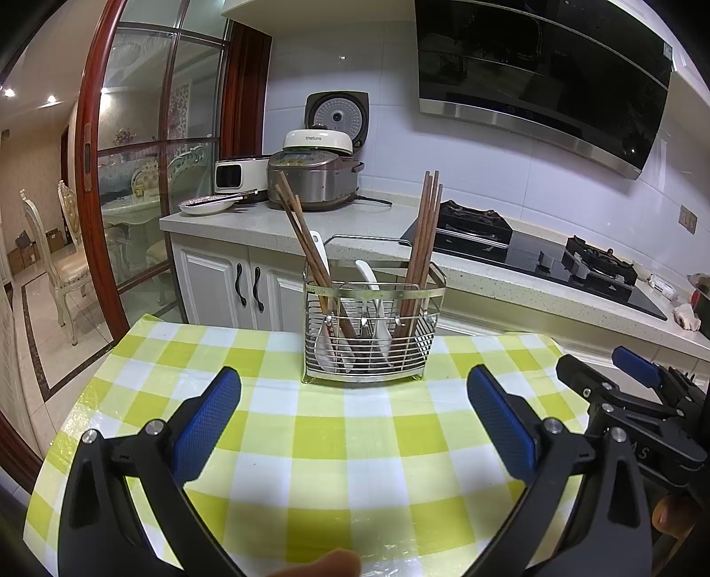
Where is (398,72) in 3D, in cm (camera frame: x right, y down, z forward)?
(16.7, -83.0, 77.7)

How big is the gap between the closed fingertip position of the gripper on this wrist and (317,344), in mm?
183

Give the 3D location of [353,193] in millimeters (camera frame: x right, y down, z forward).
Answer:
(0, -333, 885)

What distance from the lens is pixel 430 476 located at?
0.224 metres

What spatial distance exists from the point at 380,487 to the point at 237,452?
0.490 ft

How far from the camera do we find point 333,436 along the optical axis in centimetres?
26.5

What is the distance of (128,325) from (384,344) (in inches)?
38.97

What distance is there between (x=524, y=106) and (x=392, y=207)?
0.598 metres

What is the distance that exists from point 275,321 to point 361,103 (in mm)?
807

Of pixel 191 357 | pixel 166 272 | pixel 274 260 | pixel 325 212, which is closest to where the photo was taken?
pixel 191 357

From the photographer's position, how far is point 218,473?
203mm

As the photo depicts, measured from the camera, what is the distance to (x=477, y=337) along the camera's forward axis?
443 mm

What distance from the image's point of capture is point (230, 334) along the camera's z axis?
40.1cm

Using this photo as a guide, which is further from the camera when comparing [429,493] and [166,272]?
[166,272]

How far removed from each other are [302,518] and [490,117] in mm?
1051

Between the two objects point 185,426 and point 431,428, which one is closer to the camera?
point 185,426

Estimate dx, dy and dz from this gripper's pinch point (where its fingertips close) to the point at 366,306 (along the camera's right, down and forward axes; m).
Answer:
(0.013, -0.021, 0.144)

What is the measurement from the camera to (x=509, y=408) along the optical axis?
8.0 centimetres

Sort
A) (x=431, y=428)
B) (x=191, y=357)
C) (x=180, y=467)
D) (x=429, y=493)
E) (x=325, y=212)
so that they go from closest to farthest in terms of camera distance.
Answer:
(x=180, y=467) < (x=429, y=493) < (x=431, y=428) < (x=191, y=357) < (x=325, y=212)

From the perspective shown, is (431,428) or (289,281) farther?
(289,281)

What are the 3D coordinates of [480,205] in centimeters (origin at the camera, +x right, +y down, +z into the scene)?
(47.2, -32.4, 90.5)

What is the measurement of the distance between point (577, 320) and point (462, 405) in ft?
1.057

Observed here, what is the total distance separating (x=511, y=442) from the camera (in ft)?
0.235

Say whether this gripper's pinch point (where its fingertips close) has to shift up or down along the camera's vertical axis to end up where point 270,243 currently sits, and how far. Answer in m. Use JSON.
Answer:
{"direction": "up", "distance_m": 0.144}

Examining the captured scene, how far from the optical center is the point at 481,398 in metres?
0.100

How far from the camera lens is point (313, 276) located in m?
0.305

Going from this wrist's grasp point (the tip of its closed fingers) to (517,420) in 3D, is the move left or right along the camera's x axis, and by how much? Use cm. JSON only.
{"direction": "right", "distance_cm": 5.5}
